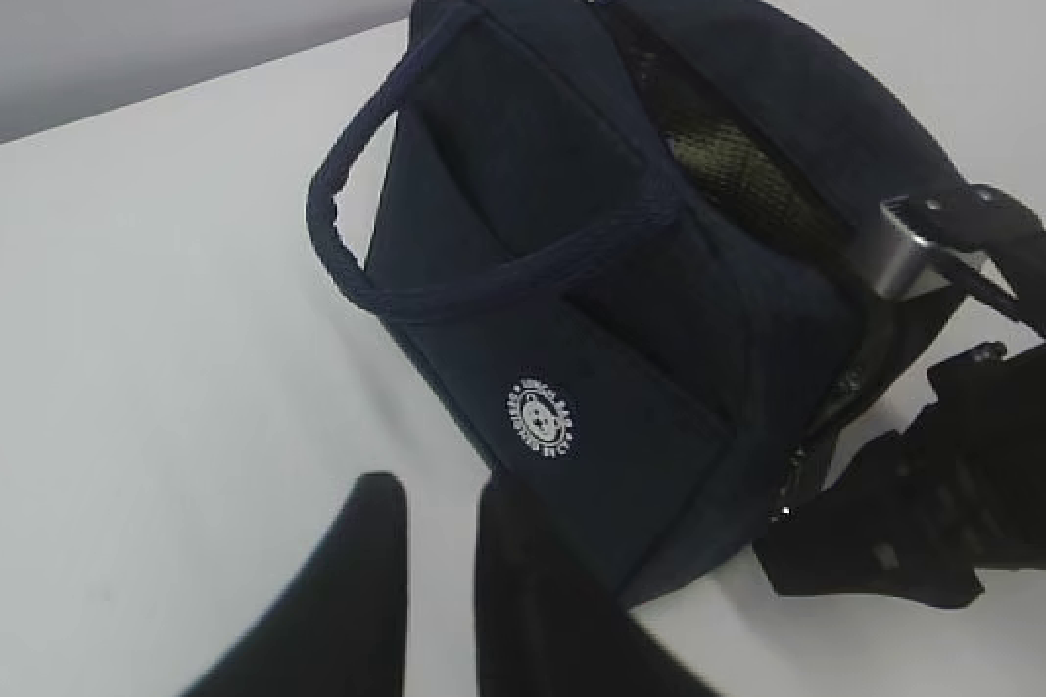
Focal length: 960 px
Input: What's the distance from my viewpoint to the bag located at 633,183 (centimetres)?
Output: around 29.1 centimetres
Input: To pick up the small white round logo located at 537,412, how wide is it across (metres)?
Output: around 0.031 metres
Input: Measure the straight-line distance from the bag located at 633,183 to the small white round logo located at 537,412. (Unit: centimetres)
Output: around 10.8 centimetres
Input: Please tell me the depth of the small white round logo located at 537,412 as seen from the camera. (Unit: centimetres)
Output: around 36.3 centimetres
